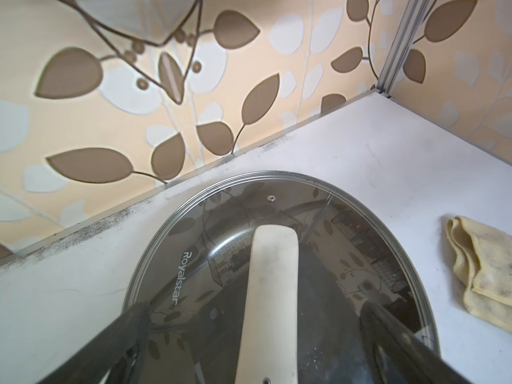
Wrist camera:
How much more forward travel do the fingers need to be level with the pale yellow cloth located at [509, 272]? About 15 centimeters, forward only.
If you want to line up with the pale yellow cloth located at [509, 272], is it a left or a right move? My answer: right.
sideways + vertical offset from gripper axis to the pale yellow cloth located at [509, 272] You'd move 34 centimeters right and 13 centimeters down.
